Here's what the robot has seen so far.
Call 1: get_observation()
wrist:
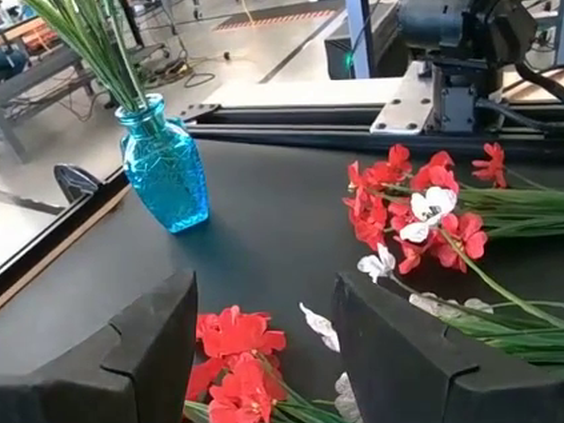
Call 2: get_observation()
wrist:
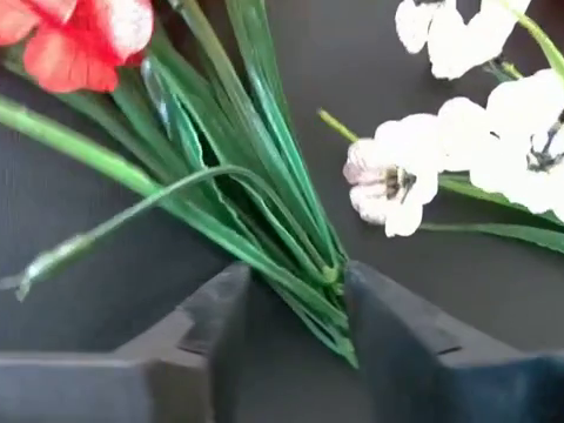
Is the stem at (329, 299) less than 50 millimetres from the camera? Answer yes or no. No.
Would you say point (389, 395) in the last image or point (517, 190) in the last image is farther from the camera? Point (517, 190) in the last image.
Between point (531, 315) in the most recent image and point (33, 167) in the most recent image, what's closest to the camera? Point (33, 167) in the most recent image.
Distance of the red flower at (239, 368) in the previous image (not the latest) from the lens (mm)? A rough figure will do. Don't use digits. Two hundred thirty millimetres.
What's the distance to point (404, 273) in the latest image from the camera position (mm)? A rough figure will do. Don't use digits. One hundred fifteen millimetres.
